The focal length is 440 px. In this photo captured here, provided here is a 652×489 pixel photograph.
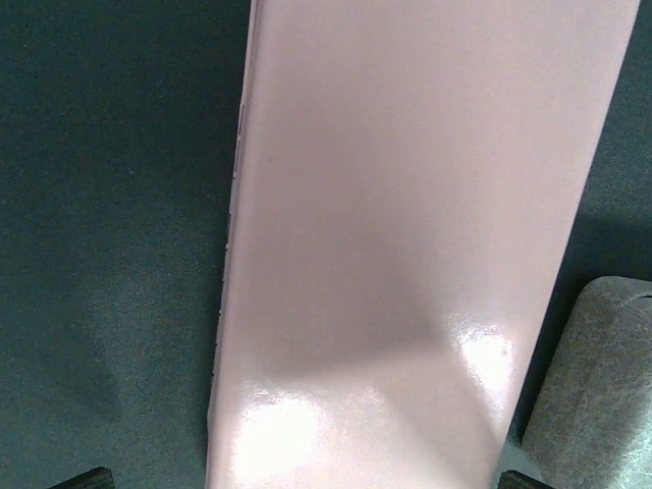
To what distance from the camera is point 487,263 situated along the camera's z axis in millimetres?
86

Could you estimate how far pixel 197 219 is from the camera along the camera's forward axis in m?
0.105

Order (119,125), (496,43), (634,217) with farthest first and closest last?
(634,217) > (119,125) > (496,43)

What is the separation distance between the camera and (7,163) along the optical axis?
0.309 feet

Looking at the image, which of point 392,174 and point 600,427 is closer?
point 392,174

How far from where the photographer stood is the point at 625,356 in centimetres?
10.8

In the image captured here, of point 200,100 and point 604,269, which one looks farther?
point 604,269

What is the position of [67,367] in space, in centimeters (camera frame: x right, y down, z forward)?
(-6.6, 3.2, 11.0)

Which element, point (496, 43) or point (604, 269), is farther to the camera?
point (604, 269)

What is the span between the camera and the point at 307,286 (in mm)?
80

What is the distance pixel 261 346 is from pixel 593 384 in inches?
3.53

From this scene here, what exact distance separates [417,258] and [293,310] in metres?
0.025

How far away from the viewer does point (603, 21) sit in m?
0.078

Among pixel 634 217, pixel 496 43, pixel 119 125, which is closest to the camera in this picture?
pixel 496 43

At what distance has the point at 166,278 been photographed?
108 mm

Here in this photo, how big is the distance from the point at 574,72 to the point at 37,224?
0.377 feet

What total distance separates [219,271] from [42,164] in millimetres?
46

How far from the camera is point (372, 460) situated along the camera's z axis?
9.5cm

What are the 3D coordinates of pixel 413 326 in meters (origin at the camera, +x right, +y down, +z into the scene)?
(0.017, 0.016, 0.087)

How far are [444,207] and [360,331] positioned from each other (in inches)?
1.10

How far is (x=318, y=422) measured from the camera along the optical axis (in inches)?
3.51

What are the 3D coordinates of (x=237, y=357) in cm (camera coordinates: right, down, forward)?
(-1.7, 2.1, 8.2)
